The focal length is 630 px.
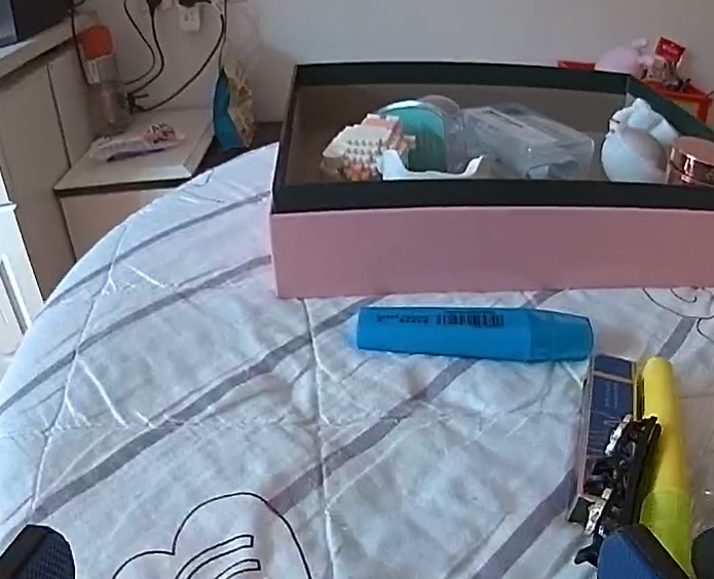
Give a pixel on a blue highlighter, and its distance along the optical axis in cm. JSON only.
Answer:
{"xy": [474, 332], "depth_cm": 26.3}

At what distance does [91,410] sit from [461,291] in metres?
0.18

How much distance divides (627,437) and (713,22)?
1.63 meters

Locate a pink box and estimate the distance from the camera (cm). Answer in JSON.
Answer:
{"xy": [525, 253], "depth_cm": 30.2}

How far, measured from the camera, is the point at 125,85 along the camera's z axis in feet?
4.65

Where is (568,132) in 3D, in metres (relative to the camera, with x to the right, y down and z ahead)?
(0.143, -0.108, 0.406)

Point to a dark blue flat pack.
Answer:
[604,417]

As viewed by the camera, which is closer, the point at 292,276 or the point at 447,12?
the point at 292,276

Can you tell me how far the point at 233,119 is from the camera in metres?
1.31

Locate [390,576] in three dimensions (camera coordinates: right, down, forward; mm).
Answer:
(11, 86, 177)

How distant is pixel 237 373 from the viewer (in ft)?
0.85

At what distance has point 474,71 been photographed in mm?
481

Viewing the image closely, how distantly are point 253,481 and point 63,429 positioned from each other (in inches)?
3.37

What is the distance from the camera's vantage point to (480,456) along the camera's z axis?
0.718 feet

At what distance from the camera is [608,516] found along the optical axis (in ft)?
0.56

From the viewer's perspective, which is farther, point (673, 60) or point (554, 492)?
point (673, 60)

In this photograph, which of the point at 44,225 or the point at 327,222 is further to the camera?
the point at 44,225

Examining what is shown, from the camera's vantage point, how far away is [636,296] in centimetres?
30.8

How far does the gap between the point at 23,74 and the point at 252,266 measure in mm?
1004

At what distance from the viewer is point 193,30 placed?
136.3 centimetres

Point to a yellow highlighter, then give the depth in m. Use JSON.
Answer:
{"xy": [666, 458], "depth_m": 0.189}
